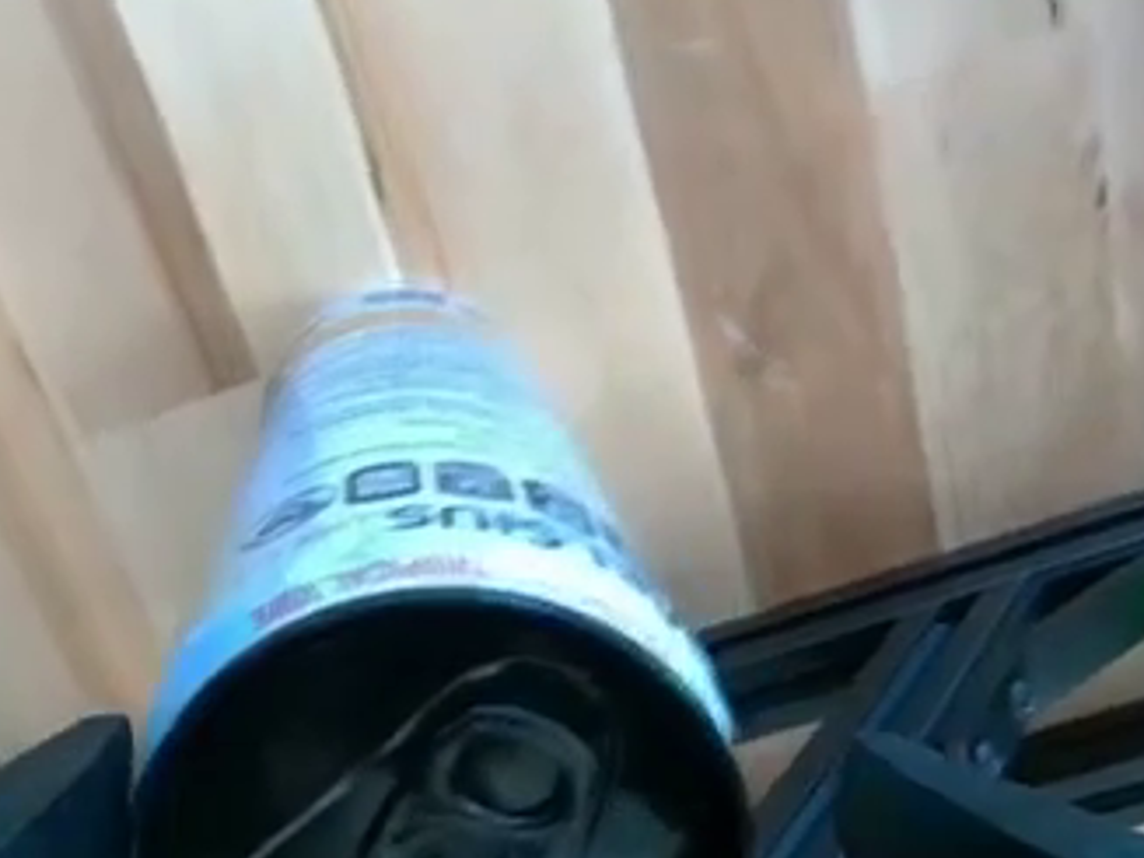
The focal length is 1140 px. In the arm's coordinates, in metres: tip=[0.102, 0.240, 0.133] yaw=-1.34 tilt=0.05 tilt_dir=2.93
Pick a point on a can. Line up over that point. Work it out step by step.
Can: pixel (442, 821)
Going straight down, the gripper lands at: (517, 769)
Error right in the picture ≈ -0.008 m
Error up in the picture ≈ 0.002 m
Picture right, in the arm's axes = (cos(yaw), sin(yaw)) = (cos(-1.34), sin(-1.34)) = (0.229, -0.973)
Picture up, in the arm's axes = (-sin(yaw), cos(yaw)) = (0.973, 0.229)
Move = error right × picture right + error up × picture up = -0.008 × (0.229, -0.973) + 0.002 × (0.973, 0.229) = (0.000, 0.008) m
Goal = tip + move = (0.102, 0.240) + (0.000, 0.008) = (0.102, 0.248) m
Length of the move = √(0.000² + 0.008²) = 0.008 m
Lined up before the move (within 0.02 m)? 0.008 < 0.02, so yes
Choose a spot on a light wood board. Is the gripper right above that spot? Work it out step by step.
Light wood board: pixel (900, 215)
Going straight down, the gripper lands at: (517, 769)
Error right in the picture ≈ 0.085 m
Error up in the picture ≈ 0.038 m
Picture right, in the arm's axes = (cos(yaw), sin(yaw)) = (cos(-1.34), sin(-1.34)) = (0.229, -0.973)
Picture up, in the arm's axes = (-sin(yaw), cos(yaw)) = (0.973, 0.229)
Move = error right × picture right + error up × picture up = 0.085 × (0.229, -0.973) + 0.038 × (0.973, 0.229) = (0.056, -0.074) m
Goal = tip + move = (0.102, 0.240) + (0.056, -0.074) = (0.158, 0.166) m
Length of the move = √(0.056² + (-0.074)²) = 0.093 m
Lined up (within 0.02 m)? 0.093 ≥ 0.02, so no
